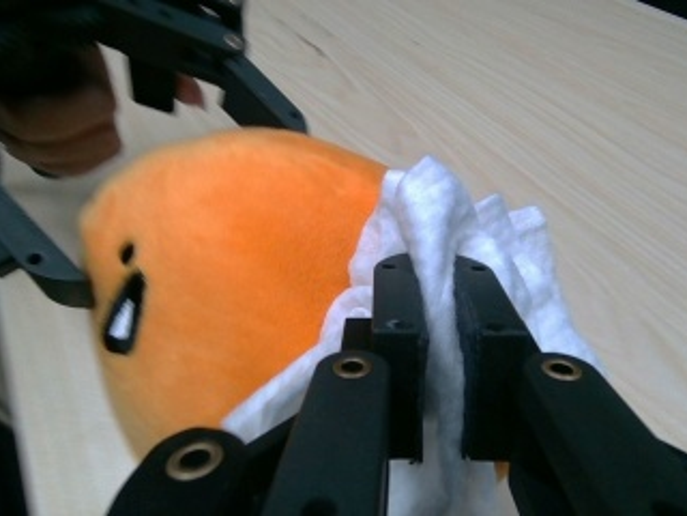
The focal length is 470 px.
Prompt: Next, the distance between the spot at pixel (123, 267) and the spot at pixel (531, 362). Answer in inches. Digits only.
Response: 4.8

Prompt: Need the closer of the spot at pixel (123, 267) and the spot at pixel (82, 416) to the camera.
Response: spot at pixel (123, 267)

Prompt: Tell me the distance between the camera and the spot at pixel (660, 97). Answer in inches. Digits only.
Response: 13.4

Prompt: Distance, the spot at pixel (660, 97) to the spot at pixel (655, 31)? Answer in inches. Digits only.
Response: 5.0

